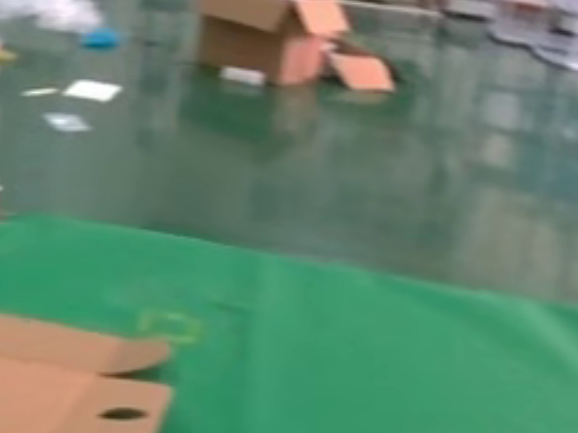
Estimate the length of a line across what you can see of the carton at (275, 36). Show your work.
Actual size ≈ 59.2 cm
Opposite edges: (202, 24), (326, 45)
Size in the image = sqrt((326 - 202)^2 + (45 - 24)^2) = 126 px
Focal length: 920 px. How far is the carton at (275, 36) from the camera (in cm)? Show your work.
Distance = focal length * actual size / size in the image = 920 * 59.2 / 126 = 432.3 cm
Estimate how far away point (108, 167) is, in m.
3.117
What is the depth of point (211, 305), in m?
0.652
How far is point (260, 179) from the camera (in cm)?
321.3
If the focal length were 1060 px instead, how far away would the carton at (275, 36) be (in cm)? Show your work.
Distance = focal length * actual size / size in the image = 1060 * 59.2 / 126 = 498.0 cm
